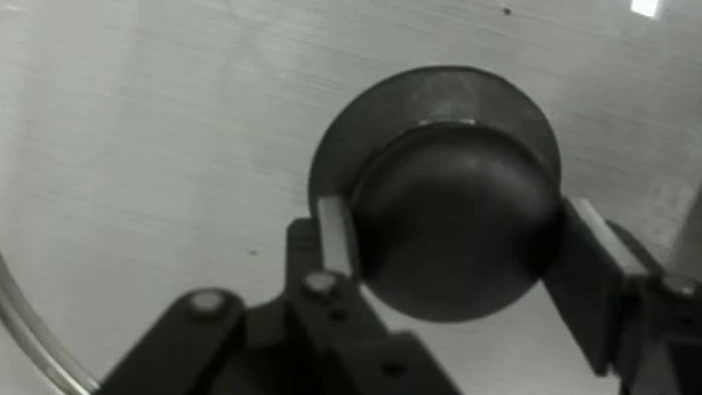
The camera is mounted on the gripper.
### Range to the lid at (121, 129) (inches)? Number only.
15.7

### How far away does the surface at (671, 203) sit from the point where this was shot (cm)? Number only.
41.0

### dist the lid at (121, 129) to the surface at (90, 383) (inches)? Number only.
7.9

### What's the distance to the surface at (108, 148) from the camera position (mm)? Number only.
402

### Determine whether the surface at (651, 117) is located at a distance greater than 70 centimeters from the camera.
no

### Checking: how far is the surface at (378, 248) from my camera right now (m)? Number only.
0.160

